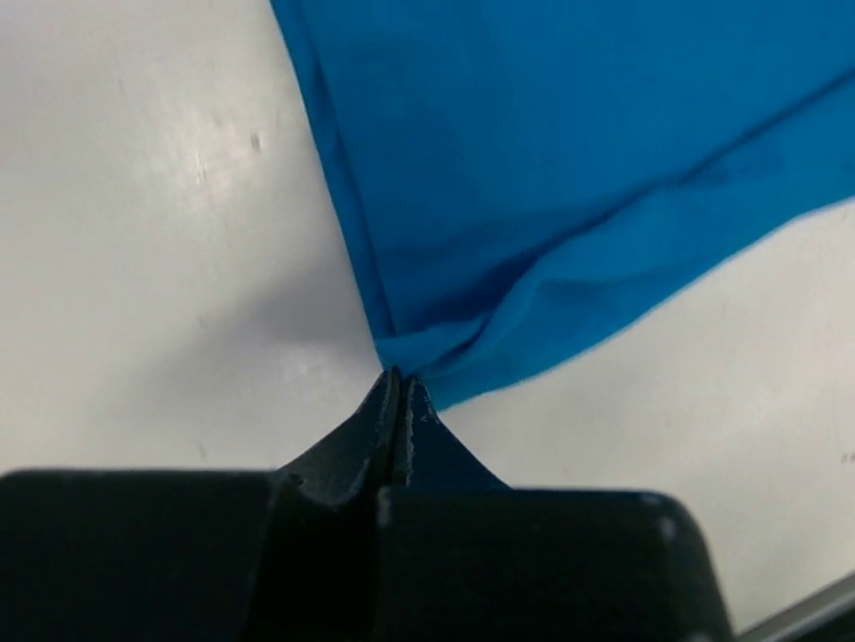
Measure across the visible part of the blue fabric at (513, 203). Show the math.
True size ≈ 19.4 cm
Edges: (334, 203), (826, 203)
Size in pixels = 826 − 334 = 492 px
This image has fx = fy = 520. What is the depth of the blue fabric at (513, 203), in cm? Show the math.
Distance from the camera = focal length × true size / size in pixels = 520 × 19.4 / 492 = 20.5 cm
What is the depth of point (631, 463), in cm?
24.5
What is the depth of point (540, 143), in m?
0.185
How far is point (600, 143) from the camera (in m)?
0.188
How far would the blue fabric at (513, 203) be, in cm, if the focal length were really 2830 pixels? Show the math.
Distance from the camera = focal length × true size / size in pixels = 2830 × 19.4 / 492 = 111.6 cm
